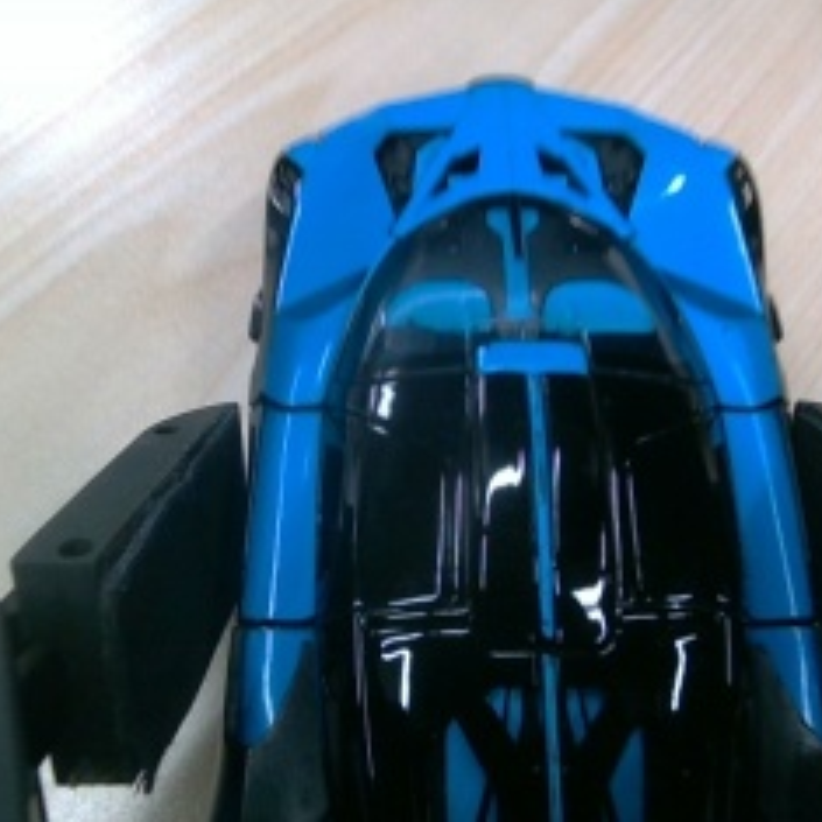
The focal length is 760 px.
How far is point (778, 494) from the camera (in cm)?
7.9
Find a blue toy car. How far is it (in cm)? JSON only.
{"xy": [529, 645], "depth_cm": 6.9}
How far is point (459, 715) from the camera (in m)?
0.068
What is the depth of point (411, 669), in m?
0.069
